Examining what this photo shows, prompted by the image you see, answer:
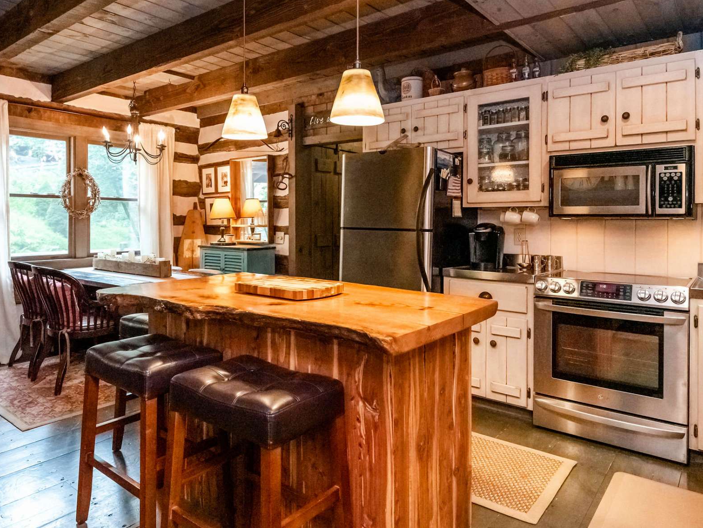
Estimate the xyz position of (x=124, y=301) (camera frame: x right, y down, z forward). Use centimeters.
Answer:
(-95, 16, 206)

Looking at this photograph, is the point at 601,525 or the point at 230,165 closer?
the point at 601,525

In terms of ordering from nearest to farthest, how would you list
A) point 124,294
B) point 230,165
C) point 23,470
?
point 124,294 < point 23,470 < point 230,165

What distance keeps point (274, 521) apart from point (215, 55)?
142 inches

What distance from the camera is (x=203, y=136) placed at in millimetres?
5922

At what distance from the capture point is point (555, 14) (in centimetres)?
293

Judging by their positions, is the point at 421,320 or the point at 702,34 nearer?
the point at 421,320

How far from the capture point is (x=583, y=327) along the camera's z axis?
116 inches

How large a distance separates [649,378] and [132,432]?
295cm

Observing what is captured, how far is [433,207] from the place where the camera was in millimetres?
3408

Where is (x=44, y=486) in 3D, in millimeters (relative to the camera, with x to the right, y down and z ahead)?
(-1458, 1056, 2316)

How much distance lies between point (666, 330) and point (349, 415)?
6.45ft

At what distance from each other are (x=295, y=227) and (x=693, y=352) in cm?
329

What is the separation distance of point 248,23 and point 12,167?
2933 mm

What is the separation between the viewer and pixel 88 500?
204 cm

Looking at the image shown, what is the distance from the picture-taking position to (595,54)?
125 inches

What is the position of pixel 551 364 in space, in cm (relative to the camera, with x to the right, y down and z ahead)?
(120, 61, 306)

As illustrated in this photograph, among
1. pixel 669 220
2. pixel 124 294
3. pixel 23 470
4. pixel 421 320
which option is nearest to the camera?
pixel 421 320

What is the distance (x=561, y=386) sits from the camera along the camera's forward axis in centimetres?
303

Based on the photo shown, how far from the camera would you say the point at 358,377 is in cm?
165

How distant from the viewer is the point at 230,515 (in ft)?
6.48

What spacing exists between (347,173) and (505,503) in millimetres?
2440
